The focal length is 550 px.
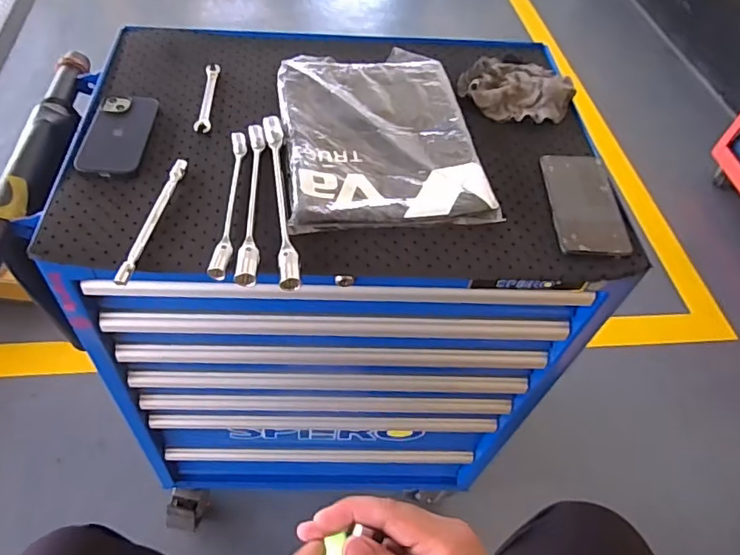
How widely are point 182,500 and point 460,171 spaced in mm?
990

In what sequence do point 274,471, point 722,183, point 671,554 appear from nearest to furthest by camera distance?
point 274,471 < point 671,554 < point 722,183

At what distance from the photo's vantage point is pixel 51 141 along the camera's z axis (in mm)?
726

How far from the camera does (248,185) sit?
2.108 ft

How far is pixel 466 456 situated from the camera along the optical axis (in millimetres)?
1119

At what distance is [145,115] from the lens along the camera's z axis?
70.4 cm

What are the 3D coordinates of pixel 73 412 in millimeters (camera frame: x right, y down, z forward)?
(-796, 363, 1419)

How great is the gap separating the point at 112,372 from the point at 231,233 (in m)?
0.32

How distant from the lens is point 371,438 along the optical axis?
3.431 ft

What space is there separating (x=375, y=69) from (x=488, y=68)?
17.5 cm

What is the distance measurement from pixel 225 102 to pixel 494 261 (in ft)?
1.38

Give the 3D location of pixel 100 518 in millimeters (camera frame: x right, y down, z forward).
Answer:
(-669, 599, 1321)

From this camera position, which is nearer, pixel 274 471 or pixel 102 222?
pixel 102 222

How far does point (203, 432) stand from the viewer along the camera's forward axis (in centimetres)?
103.6

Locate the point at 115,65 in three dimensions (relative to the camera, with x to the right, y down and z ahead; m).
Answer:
(-0.368, -0.308, 0.768)

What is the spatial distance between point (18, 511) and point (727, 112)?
2.94 meters

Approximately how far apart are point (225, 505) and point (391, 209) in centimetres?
100.0

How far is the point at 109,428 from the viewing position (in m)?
1.42

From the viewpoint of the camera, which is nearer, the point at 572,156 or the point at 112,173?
the point at 112,173

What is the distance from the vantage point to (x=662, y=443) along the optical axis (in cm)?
174.0

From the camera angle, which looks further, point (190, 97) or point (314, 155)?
point (190, 97)

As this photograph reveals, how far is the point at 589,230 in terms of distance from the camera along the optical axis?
651mm

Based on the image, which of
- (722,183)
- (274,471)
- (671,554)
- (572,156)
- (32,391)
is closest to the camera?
(572,156)
